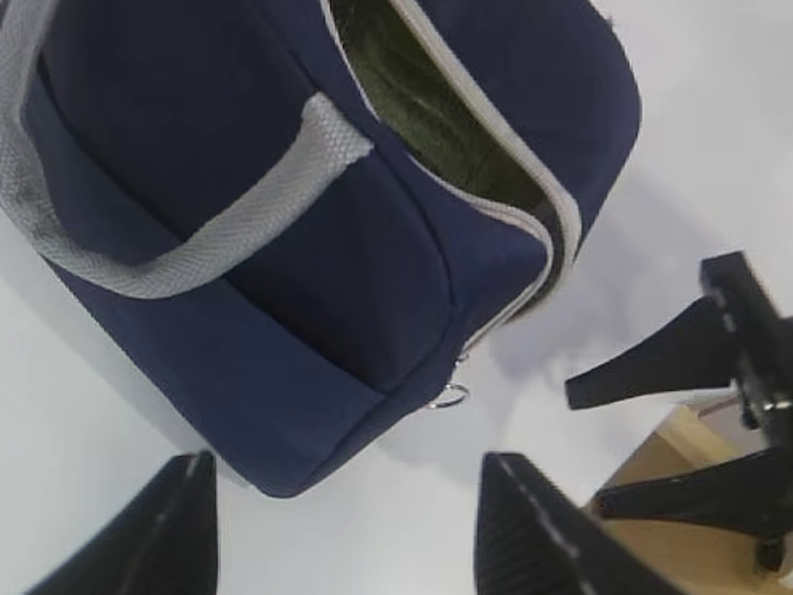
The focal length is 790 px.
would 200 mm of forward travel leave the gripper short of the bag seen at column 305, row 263 no
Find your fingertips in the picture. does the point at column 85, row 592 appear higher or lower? In the picture, the point at column 85, row 592 appears lower than the fingertips.
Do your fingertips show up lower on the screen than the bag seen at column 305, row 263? Yes.
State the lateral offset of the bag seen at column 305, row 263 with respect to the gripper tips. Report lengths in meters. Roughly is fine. 0.01 m left to line up with the bag seen at column 305, row 263.
